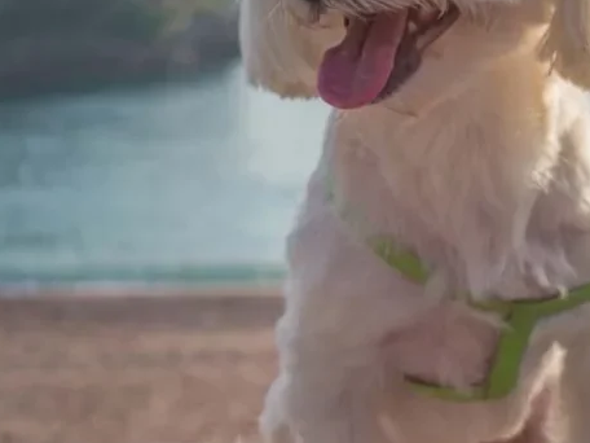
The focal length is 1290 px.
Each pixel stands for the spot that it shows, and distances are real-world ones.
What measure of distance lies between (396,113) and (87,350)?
113cm

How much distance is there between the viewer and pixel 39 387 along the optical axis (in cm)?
173

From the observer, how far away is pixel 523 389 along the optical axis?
0.95 m

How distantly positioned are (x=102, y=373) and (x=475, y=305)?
100 cm

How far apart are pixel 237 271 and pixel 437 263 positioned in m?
1.44

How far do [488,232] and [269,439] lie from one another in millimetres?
311

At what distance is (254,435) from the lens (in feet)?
4.93

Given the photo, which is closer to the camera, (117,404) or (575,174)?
(575,174)

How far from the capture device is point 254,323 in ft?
6.56

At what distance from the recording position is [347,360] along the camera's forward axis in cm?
92

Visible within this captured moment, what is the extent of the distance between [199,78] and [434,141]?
63.2 inches

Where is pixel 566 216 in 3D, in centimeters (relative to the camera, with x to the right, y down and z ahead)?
(19, 0, 90)

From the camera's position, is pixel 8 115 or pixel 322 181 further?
pixel 8 115

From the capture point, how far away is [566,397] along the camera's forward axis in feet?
3.12

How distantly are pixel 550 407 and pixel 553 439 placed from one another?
0.10 feet

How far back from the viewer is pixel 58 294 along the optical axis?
2266mm

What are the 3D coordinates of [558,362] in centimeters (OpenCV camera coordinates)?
(20, 11, 98)

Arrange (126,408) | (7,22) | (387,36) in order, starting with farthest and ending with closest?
(7,22), (126,408), (387,36)

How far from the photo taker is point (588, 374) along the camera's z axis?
36.4 inches

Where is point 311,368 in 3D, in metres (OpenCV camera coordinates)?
(0.01, 0.11, 0.93)

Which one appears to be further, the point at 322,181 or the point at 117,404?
the point at 117,404

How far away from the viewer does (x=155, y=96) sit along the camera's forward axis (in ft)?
8.32

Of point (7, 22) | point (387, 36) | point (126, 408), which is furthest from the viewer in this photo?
point (7, 22)
